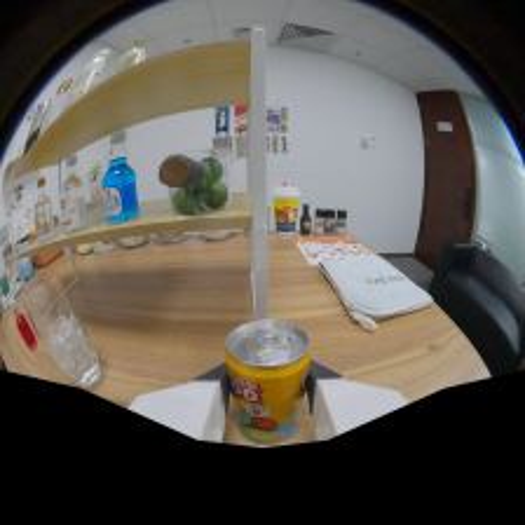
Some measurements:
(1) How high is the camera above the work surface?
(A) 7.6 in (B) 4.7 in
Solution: (A)
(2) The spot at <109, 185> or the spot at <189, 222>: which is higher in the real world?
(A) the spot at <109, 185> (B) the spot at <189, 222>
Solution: (A)
